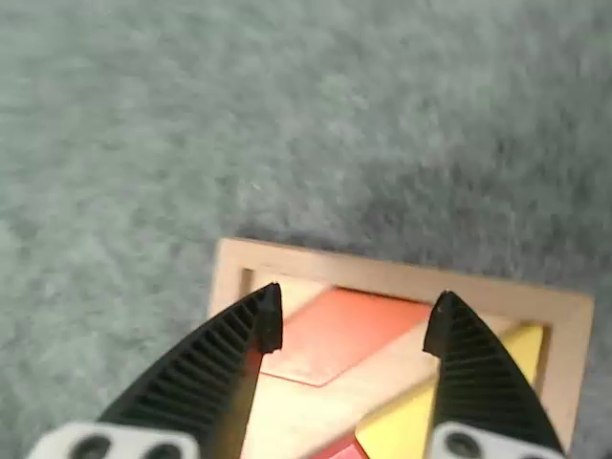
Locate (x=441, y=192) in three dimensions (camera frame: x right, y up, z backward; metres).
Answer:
(0.051, 0.012, -0.158)

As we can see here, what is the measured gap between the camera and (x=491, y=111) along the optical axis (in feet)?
0.50

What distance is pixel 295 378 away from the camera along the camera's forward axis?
0.18m

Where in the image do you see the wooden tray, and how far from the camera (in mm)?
(411, 278), 157 mm

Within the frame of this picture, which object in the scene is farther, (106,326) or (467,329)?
(106,326)

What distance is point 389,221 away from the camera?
0.541 feet

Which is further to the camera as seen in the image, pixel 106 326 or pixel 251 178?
pixel 106 326

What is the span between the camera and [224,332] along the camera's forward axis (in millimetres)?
107

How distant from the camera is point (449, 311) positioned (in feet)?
0.38

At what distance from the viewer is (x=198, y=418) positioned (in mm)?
83

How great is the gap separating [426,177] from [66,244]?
0.18 m

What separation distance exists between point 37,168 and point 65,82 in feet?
0.15

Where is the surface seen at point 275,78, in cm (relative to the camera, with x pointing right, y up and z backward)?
(-1.1, 6.0, -17.9)

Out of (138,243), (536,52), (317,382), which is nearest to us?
(536,52)

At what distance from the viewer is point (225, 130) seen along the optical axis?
0.19 meters

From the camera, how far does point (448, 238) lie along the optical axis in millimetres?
158

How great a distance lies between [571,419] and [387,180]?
0.10m

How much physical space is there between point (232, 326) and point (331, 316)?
0.07 meters
